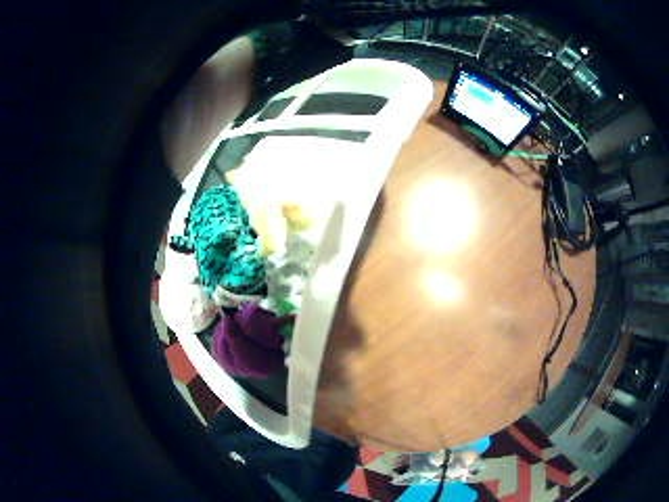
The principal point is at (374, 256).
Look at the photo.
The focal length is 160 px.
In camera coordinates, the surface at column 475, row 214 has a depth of 17 cm.
